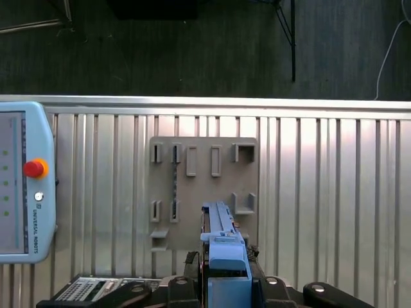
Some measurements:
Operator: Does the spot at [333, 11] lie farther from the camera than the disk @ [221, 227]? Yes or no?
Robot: yes
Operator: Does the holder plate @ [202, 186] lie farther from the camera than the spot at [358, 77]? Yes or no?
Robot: no
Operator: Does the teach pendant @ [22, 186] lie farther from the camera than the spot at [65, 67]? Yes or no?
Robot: no
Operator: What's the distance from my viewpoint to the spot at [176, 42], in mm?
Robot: about 1312 mm
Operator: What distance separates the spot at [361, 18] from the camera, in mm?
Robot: about 1321 mm
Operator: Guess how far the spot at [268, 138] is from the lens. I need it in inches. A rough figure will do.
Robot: about 20 in
